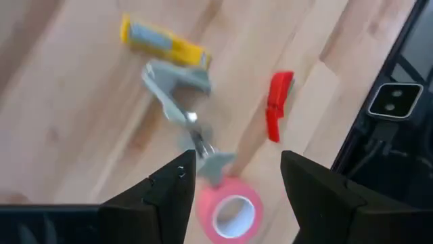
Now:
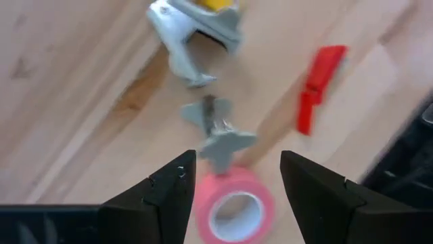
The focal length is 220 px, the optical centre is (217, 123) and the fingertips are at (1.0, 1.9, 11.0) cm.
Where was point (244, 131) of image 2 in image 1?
[227, 150]
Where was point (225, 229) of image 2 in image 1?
[226, 228]
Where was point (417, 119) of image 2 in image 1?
[364, 112]
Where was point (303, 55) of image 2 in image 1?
[261, 83]
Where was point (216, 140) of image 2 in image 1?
[207, 161]
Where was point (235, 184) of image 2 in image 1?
[229, 190]
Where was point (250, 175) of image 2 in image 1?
[240, 182]
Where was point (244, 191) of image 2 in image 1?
[238, 195]
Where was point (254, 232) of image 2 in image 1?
[250, 227]
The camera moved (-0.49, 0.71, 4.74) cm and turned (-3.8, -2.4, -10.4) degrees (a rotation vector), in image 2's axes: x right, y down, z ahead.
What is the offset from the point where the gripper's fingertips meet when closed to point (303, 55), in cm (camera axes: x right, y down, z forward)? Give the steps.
Match in image 1: (261, 83)
Lens distortion: small
Corrected for the turn = (261, 83) rotated by (3.8, 2.4, 10.4) degrees = (279, 77)
Shift in x = 279 − 303 = -24 px
Pixels from centre = 279 − 217 = 62 px
Depth = (focal length × move right − pixels from centre × move ahead) / shift = (220 × (-0.49) − 62 × 4.74) / (-24) = (-107.8 − 293.88) / (-24) = -401.68 / (-24) = 16.7 cm
Right of the camera = (x − centre x) × depth / focal length = (303 − 217) × 16.7 / 220 = 6.5 cm
Down from the camera = (y − centre y) × depth / focal length = (55 − 123) × 16.7 / 220 = -5.2 cm
Offset = (right, down, depth) − fingertips = (6.5, -5.2, 16.7) − (1.0, 1.9, 11.0) = (5.5, -7.1, 5.7) cm
Between the fingers? no
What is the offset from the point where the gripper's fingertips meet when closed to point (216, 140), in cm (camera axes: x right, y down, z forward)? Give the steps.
Match in image 1: (207, 161)
Lens distortion: small
Corrected for the turn = (207, 161) rotated by (3.8, 2.4, 10.4) degrees = (211, 145)
Shift in x = 211 − 216 = -5 px, too small to triangulate
Estimated depth ≈ 12.8 cm
Right of the camera = (x − centre x) × depth / focal length = (216 − 217) × 12.8 / 220 = -0.1 cm
Down from the camera = (y − centre y) × depth / focal length = (140 − 123) × 12.8 / 220 = 1.0 cm
Offset = (right, down, depth) − fingertips = (-0.1, 1.0, 12.8) − (1.0, 1.9, 11.0) = (-1.1, -0.9, 1.8) cm
Between the fingers? no
